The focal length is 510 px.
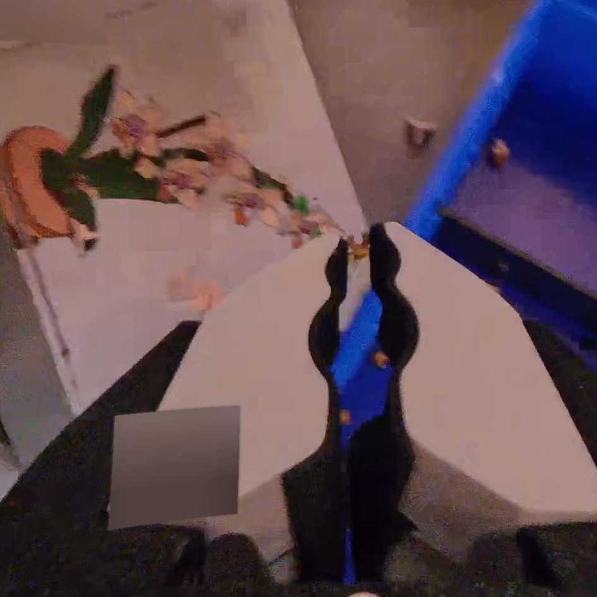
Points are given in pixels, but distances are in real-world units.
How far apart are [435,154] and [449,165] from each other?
0.11 metres

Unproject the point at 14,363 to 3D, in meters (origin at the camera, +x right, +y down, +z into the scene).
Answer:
(-0.143, 0.031, 0.288)

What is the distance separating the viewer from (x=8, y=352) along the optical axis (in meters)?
0.29

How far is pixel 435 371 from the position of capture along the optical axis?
0.270 ft

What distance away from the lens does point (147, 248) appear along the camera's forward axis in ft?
0.91

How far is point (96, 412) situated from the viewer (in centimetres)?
8.2

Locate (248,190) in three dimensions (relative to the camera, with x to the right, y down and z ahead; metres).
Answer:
(-0.024, -0.058, 0.270)

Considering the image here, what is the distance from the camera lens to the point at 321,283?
104 mm

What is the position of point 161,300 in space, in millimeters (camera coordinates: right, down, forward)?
(-68, -1, 278)

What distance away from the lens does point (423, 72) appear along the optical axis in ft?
0.84

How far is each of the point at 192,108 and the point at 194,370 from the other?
0.718ft

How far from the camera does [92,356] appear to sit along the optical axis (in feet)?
0.93

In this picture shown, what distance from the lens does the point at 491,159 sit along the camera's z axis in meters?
0.25

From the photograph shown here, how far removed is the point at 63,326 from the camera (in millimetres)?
284
